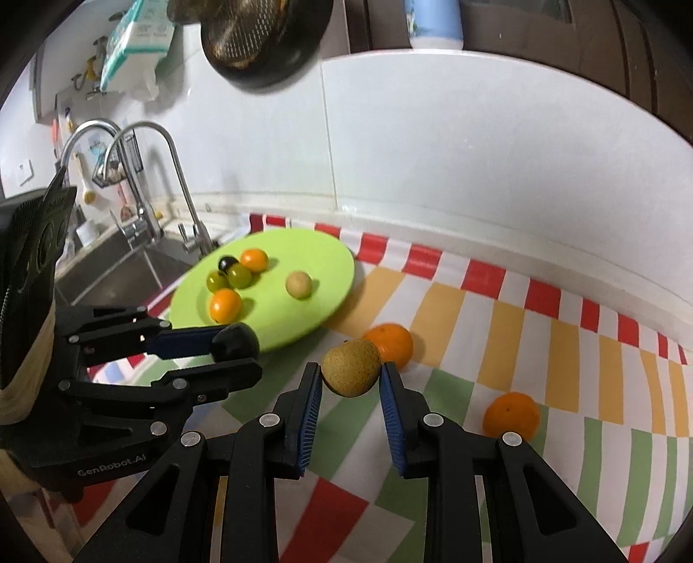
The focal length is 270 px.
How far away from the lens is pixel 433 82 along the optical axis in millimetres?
187

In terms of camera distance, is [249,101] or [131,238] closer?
[249,101]

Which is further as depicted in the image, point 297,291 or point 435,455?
point 297,291

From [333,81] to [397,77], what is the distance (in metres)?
0.076

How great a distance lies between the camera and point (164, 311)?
283mm

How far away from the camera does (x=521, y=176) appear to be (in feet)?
0.677

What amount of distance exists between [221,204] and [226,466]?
19.40 inches

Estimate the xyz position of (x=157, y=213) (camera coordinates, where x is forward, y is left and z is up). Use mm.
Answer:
(599, 562, 247)

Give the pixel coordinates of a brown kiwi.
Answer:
(352, 367)

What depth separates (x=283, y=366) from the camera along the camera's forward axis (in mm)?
215

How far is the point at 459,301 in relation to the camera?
0.255m

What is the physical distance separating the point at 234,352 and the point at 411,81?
0.282m

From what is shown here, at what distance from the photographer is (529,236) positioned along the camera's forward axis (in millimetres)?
238

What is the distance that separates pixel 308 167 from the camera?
12.81 inches

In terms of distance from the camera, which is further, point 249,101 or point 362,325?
point 249,101

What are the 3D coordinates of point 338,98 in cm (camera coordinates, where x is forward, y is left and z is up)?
(24.2, 1.3, 22.7)

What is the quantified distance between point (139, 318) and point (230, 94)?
1.195 ft

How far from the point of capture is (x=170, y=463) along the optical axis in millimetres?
51
